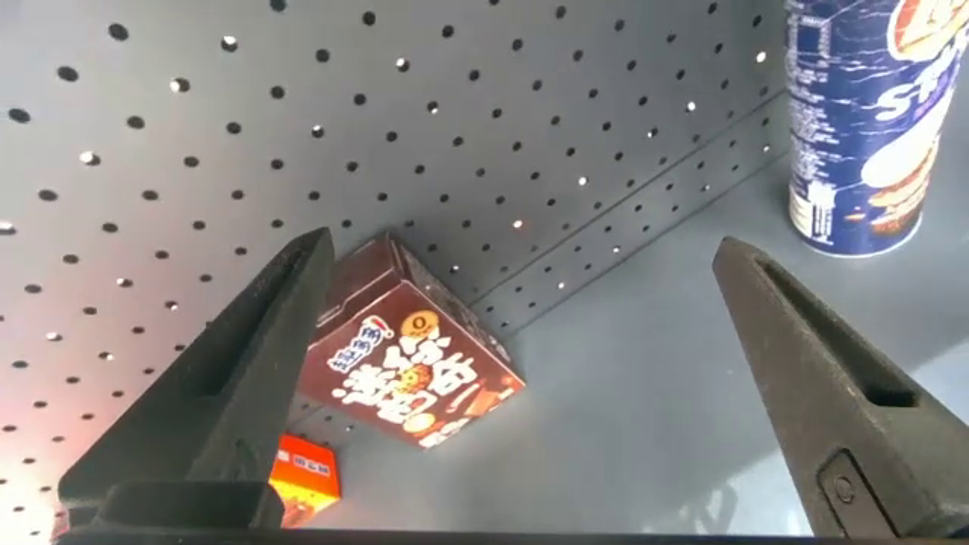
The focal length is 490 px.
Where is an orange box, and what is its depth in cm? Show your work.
Position in the image: (305, 479)
Edges: (297, 437), (310, 516)
Size in pixels = √((310 - 297)² + (516 - 437)²) = 80 px
Real size ≈ 6.1 cm
Distance from the camera = focal length × real size / size in pixels = 490 × 6.1 / 80 = 37.4 cm
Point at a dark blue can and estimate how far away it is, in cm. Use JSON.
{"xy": [875, 50], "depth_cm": 18.7}
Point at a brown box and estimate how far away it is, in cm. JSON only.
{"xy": [409, 365], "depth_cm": 28.7}
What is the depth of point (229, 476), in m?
0.074
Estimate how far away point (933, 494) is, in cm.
6.2
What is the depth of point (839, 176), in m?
0.246
